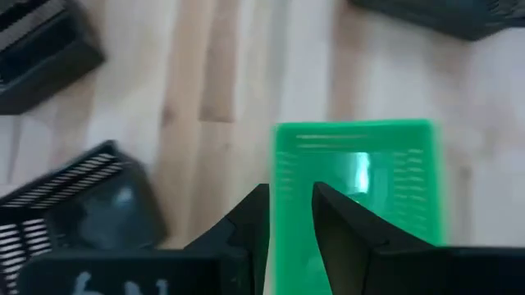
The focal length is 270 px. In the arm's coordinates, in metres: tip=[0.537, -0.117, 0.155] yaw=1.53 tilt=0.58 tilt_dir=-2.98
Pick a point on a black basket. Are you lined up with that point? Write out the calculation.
Black basket: pixel (84, 208)
Where the gripper would land: (296, 199)
Gap right in the picture ≈ -0.235 m
Gap up in the picture ≈ -0.011 m
Picture right, in the arm's axes = (cos(yaw), sin(yaw)) = (cos(1.53), sin(1.53)) = (0.041, 0.999)
Picture up, in the arm's axes = (-sin(yaw), cos(yaw)) = (-0.999, 0.041)
Move = gap right * picture right + gap up * picture up = -0.235 * (0.041, 0.999) + (-0.011) * (-0.999, 0.041) = (0.001, -0.235) m
New position = tip + move = (0.537, -0.117) + (0.001, -0.235) = (0.538, -0.352) m
Distance to move = sqrt(0.001^2 + (-0.235)^2) = 0.235 m
Lined up (within 0.02 m)? 0.235 >= 0.02, so no
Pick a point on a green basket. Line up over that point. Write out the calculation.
Green basket: pixel (372, 158)
Where the gripper would land: (296, 199)
Gap right in the picture ≈ 0.073 m
Gap up in the picture ≈ 0.037 m
Picture right, in the arm's axes = (cos(yaw), sin(yaw)) = (cos(1.53), sin(1.53)) = (0.041, 0.999)
Picture up, in the arm's axes = (-sin(yaw), cos(yaw)) = (-0.999, 0.041)
Move = gap right * picture right + gap up * picture up = 0.073 * (0.041, 0.999) + 0.037 * (-0.999, 0.041) = (-0.034, 0.074) m
New position = tip + move = (0.537, -0.117) + (-0.034, 0.074) = (0.503, -0.043) m
Distance to move = sqrt((-0.034)^2 + 0.074^2) = 0.081 m
Lined up already (within 0.02 m)? 0.081 >= 0.02, so no
